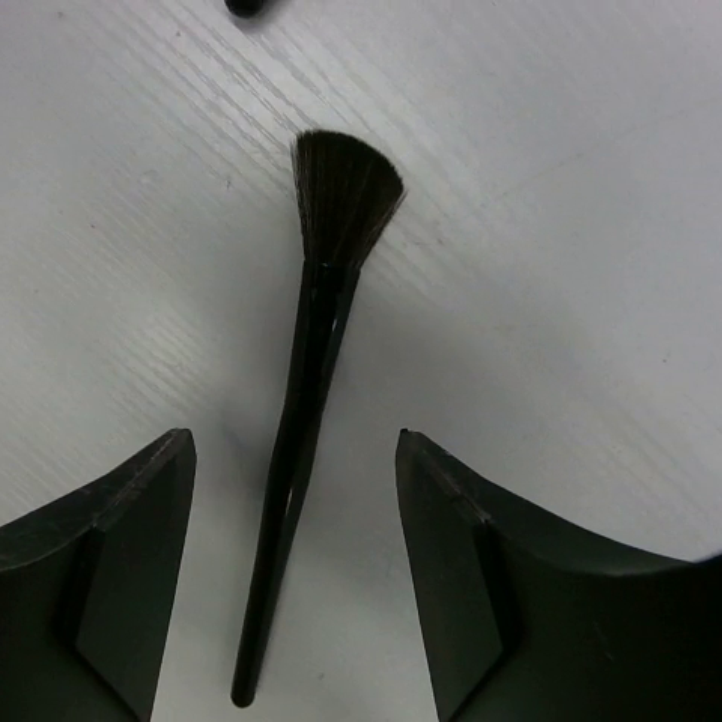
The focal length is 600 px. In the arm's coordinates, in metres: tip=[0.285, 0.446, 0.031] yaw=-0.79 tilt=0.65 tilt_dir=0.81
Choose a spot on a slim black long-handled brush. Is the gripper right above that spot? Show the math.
Slim black long-handled brush: at (349, 187)
Where the gripper would land: (295, 421)
Gap right in the image ≈ 0.014 m
Gap up in the image ≈ 0.062 m
Image right, in the arm's axes = (cos(yaw), sin(yaw)) = (cos(-0.79), sin(-0.79)) = (0.704, -0.710)
Image up, in the arm's axes = (-sin(yaw), cos(yaw)) = (0.710, 0.704)
Move = gap right * image right + gap up * image up = 0.014 * (0.704, -0.710) + 0.062 * (0.710, 0.704) = (0.054, 0.034) m
Goal = tip + move = (0.285, 0.446) + (0.054, 0.034) = (0.339, 0.480) m
Length of the move = sqrt(0.054^2 + 0.034^2) = 0.064 m
Lined up (within 0.02 m)? 0.064 >= 0.02, so no
